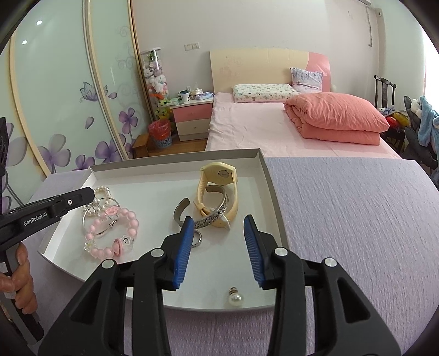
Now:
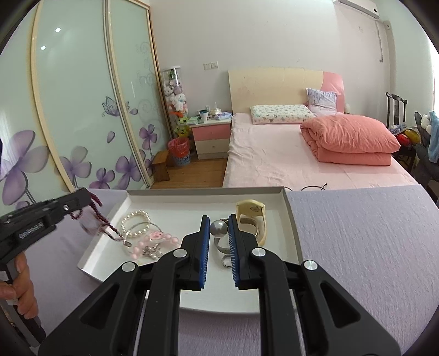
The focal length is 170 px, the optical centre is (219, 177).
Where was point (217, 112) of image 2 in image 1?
[198, 92]
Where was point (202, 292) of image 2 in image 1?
hidden
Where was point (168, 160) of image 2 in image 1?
[148, 143]
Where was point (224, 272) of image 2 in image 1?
hidden
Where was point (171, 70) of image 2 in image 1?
[151, 52]
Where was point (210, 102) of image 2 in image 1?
[191, 83]
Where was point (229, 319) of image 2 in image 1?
[192, 315]
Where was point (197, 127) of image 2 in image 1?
[178, 108]
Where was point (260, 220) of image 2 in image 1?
[231, 188]
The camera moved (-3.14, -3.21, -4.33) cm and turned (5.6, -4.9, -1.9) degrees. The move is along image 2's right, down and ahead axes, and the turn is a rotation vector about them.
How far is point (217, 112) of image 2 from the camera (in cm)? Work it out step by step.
In image 1: (198, 92)
Lens distortion: too large to triangulate
Estimated depth ≈ 188.0 cm
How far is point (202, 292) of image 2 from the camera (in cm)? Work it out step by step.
In image 1: hidden, so can't triangulate
Estimated depth ≈ 18.0 cm
